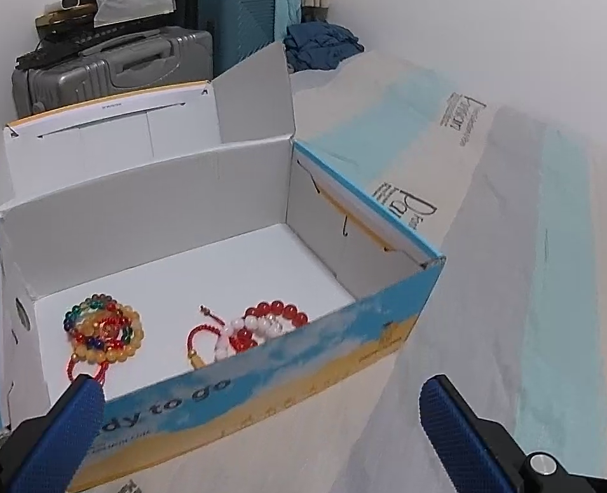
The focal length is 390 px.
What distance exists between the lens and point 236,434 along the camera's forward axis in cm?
29.0

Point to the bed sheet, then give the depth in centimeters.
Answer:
(542, 366), 39.0 centimeters

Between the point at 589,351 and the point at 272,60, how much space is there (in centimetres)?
56.3

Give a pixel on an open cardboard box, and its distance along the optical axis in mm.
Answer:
[256, 373], 243 mm

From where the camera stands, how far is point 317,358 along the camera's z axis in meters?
0.282

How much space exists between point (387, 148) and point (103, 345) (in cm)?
62.4

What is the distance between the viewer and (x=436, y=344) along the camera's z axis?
39.5 cm

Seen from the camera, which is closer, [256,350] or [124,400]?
[124,400]

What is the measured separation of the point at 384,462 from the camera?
0.944ft

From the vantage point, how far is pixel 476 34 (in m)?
0.985

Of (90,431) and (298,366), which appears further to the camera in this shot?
(298,366)

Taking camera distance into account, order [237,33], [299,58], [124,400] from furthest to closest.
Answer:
[299,58] → [237,33] → [124,400]

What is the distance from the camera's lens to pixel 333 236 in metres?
0.429

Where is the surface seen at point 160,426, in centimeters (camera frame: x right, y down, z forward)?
(-9.1, 11.6, 22.2)

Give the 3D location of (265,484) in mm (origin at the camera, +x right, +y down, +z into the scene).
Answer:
(-25, 182, 261)

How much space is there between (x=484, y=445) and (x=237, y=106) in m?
0.557

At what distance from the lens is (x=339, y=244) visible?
16.64 inches

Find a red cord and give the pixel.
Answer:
[196, 331]

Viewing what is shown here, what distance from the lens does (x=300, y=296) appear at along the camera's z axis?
1.368 ft

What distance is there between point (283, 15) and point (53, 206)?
97.4cm
